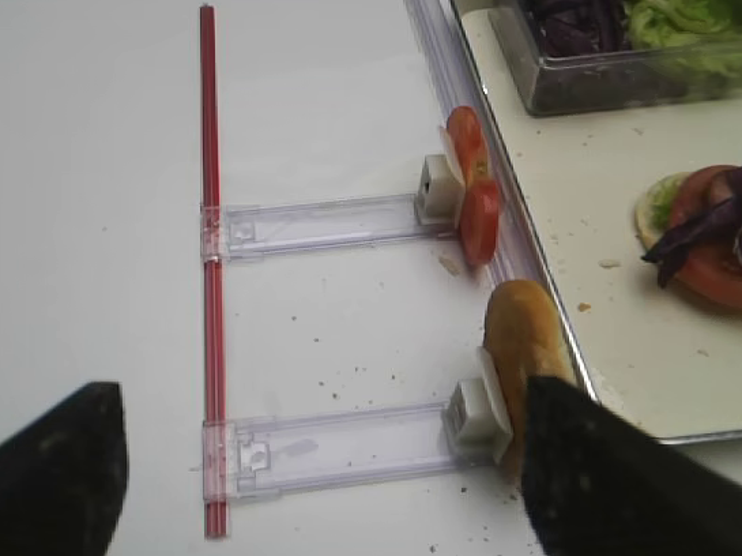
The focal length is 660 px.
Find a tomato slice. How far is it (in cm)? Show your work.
Location: (479, 210)
Endpoints: (475, 266), (482, 179)
Span in pixels = √((482 - 475)² + (266 - 179)²) = 87 px
Physical span ≈ 4.7 cm
Distance from the camera = focal length × physical span / span in pixels = 660 × 4.7 / 87 = 35.7 cm
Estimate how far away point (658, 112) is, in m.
0.452
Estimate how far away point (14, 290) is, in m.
0.387
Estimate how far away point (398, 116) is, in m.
0.458
